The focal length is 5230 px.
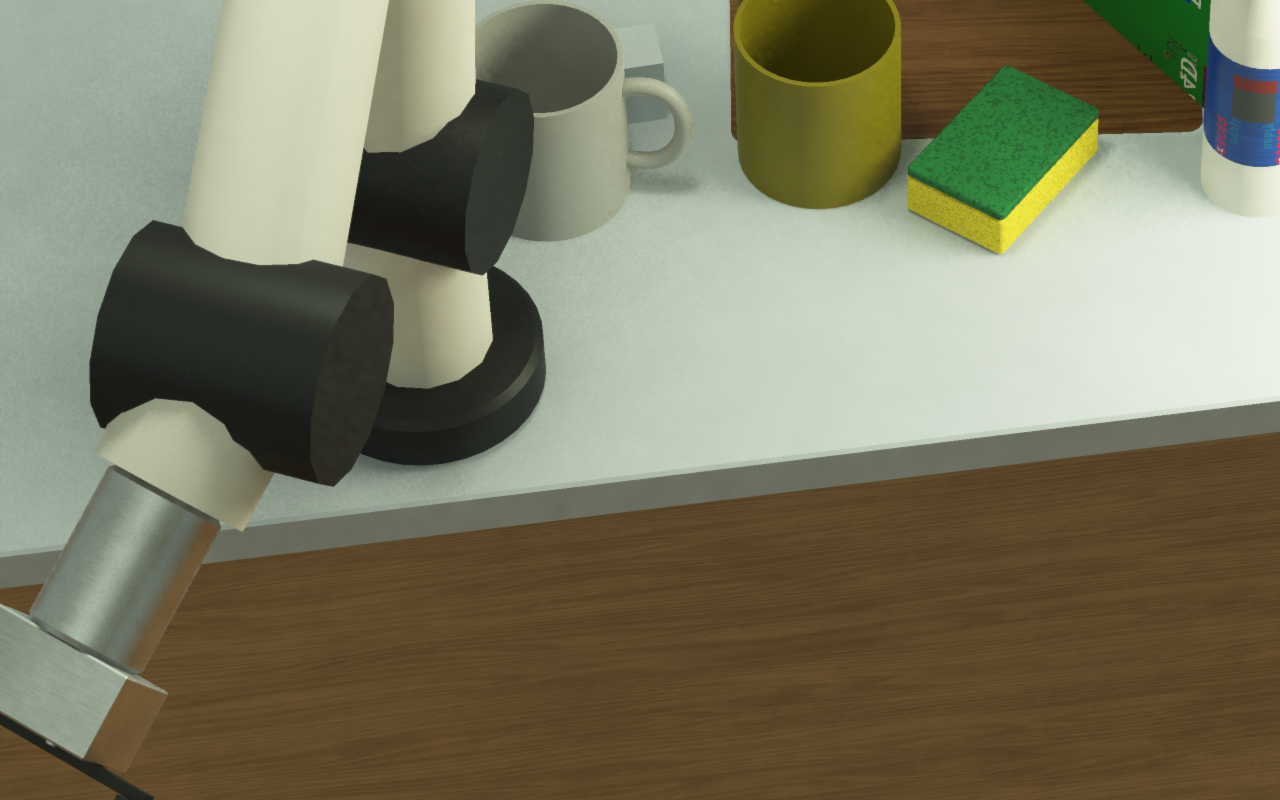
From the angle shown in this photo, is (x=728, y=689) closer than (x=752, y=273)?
No

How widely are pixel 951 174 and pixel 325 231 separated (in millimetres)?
603

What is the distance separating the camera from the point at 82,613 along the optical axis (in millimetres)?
2297

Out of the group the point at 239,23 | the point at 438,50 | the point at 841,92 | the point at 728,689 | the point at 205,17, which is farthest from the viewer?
the point at 728,689

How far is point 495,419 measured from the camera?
108.13 inches

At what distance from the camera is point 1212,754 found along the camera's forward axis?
3.599m

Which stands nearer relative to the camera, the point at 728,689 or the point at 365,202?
the point at 365,202

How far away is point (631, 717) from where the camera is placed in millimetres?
3640

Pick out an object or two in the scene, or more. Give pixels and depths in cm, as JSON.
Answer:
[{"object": "mug", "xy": [573, 113], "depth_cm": 279.1}]

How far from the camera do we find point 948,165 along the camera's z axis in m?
2.840

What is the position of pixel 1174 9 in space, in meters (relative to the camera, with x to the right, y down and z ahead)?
(0.295, -0.215, 2.881)

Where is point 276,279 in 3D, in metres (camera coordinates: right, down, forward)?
(-0.159, -0.053, 2.294)

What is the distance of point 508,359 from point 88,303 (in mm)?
248

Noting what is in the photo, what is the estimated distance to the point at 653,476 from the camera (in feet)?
9.022

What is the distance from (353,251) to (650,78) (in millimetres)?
226

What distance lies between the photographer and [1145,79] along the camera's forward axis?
9.592 feet

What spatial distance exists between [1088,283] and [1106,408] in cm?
9.0

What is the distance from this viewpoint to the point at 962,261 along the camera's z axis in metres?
2.840
